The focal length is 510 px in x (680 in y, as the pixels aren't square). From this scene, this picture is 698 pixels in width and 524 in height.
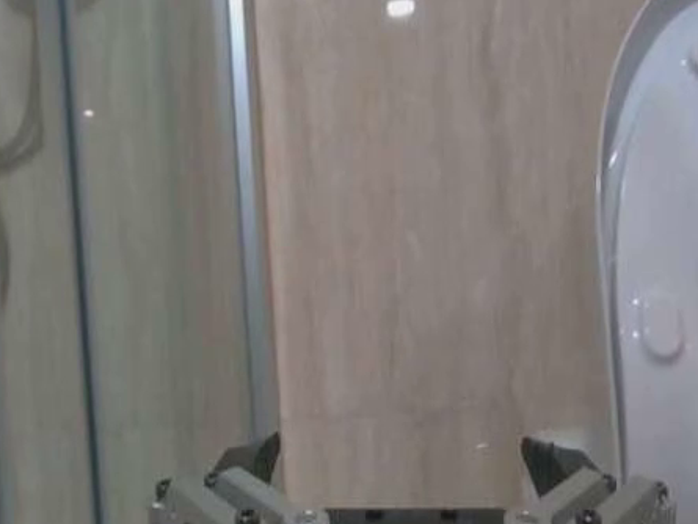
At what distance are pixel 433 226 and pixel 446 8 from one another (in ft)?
0.77

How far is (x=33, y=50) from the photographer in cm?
36.3

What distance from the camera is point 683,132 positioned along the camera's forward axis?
1.431 feet

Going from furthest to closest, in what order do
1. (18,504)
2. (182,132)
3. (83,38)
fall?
(182,132), (83,38), (18,504)

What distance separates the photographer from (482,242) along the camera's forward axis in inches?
27.00

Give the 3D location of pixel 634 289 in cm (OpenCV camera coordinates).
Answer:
(23.0, 1.7, 39.4)

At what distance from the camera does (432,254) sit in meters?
0.69

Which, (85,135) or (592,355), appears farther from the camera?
(592,355)

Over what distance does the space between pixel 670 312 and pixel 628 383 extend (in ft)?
0.19

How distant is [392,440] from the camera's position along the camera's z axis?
0.68 metres

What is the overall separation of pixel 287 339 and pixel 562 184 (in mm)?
410

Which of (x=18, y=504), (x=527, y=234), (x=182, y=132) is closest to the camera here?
(x=18, y=504)

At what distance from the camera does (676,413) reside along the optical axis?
36.3 cm

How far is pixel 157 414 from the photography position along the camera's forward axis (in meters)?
0.49

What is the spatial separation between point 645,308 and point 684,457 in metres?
0.09

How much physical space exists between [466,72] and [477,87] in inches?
0.85

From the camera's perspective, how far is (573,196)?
0.68m

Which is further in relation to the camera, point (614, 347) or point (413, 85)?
point (413, 85)

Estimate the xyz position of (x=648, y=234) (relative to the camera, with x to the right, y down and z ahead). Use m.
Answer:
(0.254, -0.017, 0.415)

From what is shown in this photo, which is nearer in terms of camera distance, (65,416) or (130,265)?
(65,416)

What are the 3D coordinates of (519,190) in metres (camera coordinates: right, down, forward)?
(0.234, -0.072, 0.687)

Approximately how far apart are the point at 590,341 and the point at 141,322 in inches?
21.41

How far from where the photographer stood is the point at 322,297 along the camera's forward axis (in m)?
0.70
